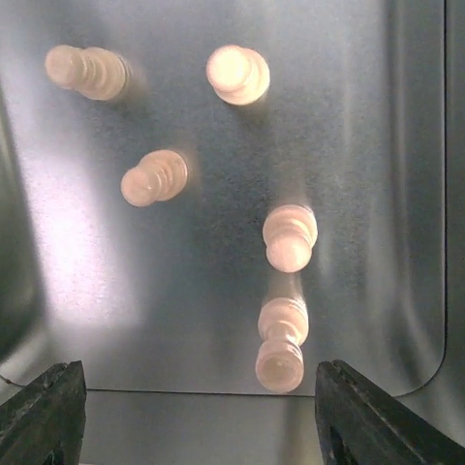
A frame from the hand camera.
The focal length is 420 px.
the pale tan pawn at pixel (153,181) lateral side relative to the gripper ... left
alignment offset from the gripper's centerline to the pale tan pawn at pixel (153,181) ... left 1.3 centimetres; up 3.4 centimetres
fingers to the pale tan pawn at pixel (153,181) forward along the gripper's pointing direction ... 4.2 centimetres
